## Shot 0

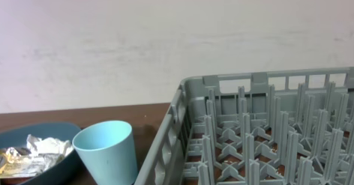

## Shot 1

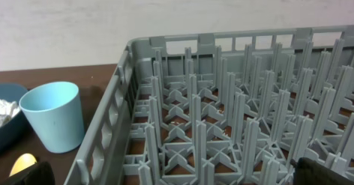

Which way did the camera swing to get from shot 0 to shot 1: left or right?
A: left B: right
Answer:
B
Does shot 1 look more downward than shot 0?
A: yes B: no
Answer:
A
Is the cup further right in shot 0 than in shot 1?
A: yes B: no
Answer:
A
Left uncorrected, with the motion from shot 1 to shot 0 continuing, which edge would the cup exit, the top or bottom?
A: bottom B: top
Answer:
A
